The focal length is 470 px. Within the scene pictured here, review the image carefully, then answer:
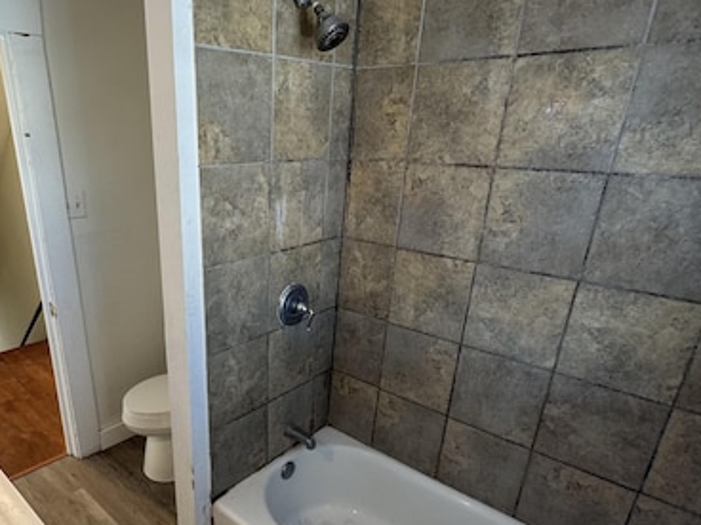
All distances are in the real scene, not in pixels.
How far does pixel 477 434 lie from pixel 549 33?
1215 mm

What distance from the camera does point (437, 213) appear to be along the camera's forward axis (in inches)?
66.2

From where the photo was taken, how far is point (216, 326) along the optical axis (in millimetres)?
1405

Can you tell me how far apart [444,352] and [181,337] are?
924mm

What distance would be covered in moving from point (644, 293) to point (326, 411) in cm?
122

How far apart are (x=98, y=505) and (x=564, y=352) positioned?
1885mm

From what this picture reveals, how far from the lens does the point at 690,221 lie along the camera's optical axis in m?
1.35

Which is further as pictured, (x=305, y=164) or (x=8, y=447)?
(x=8, y=447)

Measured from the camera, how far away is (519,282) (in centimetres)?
157

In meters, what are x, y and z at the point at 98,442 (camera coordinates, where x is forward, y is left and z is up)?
(2.08, 1.28, -0.91)

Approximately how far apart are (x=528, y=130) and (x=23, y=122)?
5.62 feet

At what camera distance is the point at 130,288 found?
7.05 feet

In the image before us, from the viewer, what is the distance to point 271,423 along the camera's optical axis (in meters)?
1.72

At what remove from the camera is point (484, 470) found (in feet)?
5.62

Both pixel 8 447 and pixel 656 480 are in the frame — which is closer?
pixel 656 480

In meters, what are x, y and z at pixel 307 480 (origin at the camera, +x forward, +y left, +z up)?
(1.85, 0.18, -0.91)

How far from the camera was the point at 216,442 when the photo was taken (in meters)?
1.49

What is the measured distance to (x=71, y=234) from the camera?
1849 millimetres

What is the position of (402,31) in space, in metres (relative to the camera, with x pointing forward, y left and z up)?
(1.66, -0.13, 0.70)

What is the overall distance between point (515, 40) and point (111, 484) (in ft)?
7.32

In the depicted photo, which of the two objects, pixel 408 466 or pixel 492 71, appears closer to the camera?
pixel 492 71
